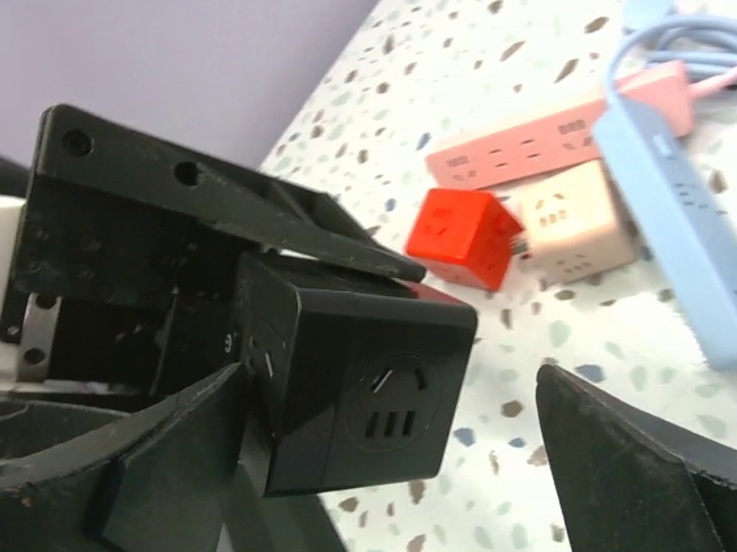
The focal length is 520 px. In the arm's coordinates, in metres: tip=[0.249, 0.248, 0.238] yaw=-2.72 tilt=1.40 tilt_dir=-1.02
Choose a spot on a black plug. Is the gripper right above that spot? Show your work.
Black plug: at (356, 356)
Spot straight below the gripper: (392, 377)
Error right in the image ~ 0.002 m
Error up in the image ~ 0.000 m
Image right, in the arm's axes = (cos(yaw), sin(yaw)) = (cos(-2.72), sin(-2.72)) = (-0.912, -0.409)
Image up, in the arm's axes = (-sin(yaw), cos(yaw)) = (0.409, -0.912)
Move = error right * image right + error up * image up = 0.002 * (-0.912, -0.409) + 0.000 * (0.409, -0.912) = (-0.002, -0.001) m
New position = tip + move = (0.249, 0.248) + (-0.002, -0.001) = (0.247, 0.247) m
Distance to move = sqrt((-0.002)**2 + (-0.001)**2) = 0.002 m
Lined up (within 0.02 m)? 0.002 < 0.02, so yes
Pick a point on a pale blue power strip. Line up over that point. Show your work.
Pale blue power strip: at (736, 324)
Spot straight below the gripper: (392, 377)
Error right in the image ~ 0.082 m
Error up in the image ~ 0.061 m
Image right, in the arm's axes = (cos(yaw), sin(yaw)) = (cos(-2.72), sin(-2.72)) = (-0.912, -0.409)
Image up, in the arm's axes = (-sin(yaw), cos(yaw)) = (0.409, -0.912)
Move = error right * image right + error up * image up = 0.082 * (-0.912, -0.409) + 0.061 * (0.409, -0.912) = (-0.050, -0.089) m
New position = tip + move = (0.249, 0.248) + (-0.050, -0.089) = (0.199, 0.159) m
Distance to move = sqrt((-0.050)**2 + (-0.089)**2) = 0.102 m
Lined up to begin with (within 0.02 m)? 0.102 >= 0.02, so no
